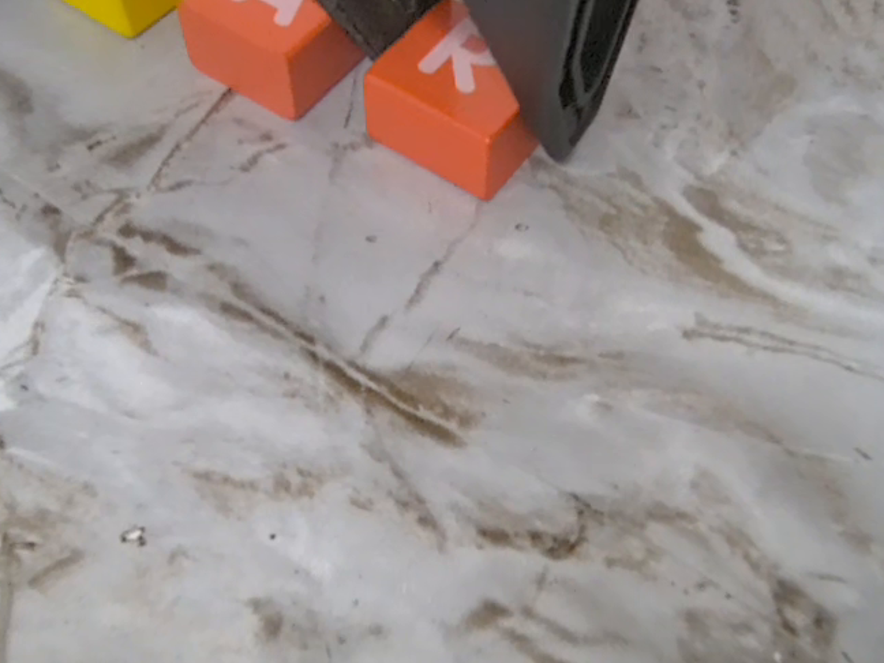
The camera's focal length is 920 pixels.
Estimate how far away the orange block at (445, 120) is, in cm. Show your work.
Physical span ≈ 3.3 cm
Opposite edges: (400, 41), (489, 197)
Span in pixels = √((489 - 400)² + (197 - 41)²) = 180 px
Depth = focal length · physical span / span in pixels = 920 · 3.3 / 180 = 16.9 cm
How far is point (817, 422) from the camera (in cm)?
16.1
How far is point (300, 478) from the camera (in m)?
0.154
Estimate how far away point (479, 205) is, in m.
0.184
